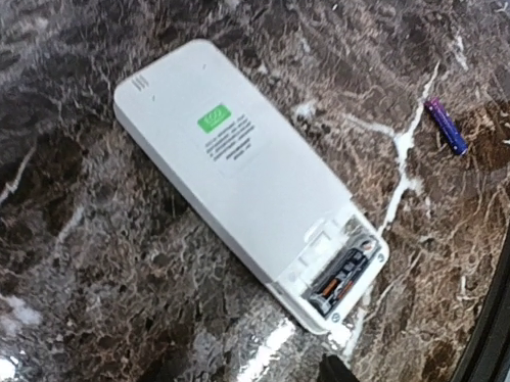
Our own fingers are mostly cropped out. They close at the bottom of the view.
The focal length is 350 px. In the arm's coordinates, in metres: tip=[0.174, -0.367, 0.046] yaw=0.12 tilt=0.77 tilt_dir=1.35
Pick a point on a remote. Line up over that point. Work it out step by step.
Remote: pixel (238, 168)
Spot straight below the gripper: (213, 352)
Error right in the image ~ 0.007 m
Error up in the image ~ 0.073 m
Image right, in the arm's axes = (cos(yaw), sin(yaw)) = (cos(0.12), sin(0.12)) = (0.993, 0.120)
Image up, in the arm's axes = (-sin(yaw), cos(yaw)) = (-0.120, 0.993)
Move = error right * image right + error up * image up = 0.007 * (0.993, 0.120) + 0.073 * (-0.120, 0.993) = (-0.002, 0.073) m
Goal = tip + move = (0.174, -0.367) + (-0.002, 0.073) = (0.172, -0.294) m
Distance to move = sqrt((-0.002)**2 + 0.073**2) = 0.073 m
Lined up to begin with (within 0.02 m)? 0.073 >= 0.02, so no
